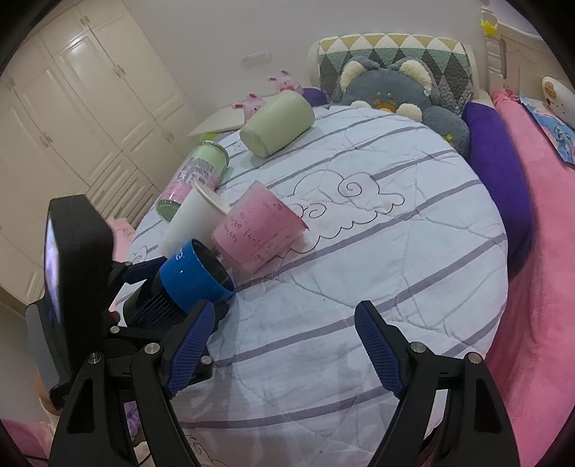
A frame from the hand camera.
As far as I can tell, the surface at (416, 299) is 140 mm from the camera.
The range offset of the surface at (344, 153) beyond the surface at (456, 183) is 85 mm.
Depth-wise, of the surface at (337, 151) and the surface at (215, 360), the nearer is the surface at (215, 360).
The depth of the surface at (218, 68) is 1153 mm.
The camera sees the surface at (275, 229) at a depth of 176 mm.
The distance separating the surface at (218, 68) and the surface at (337, 151) is roughly 1542 mm.
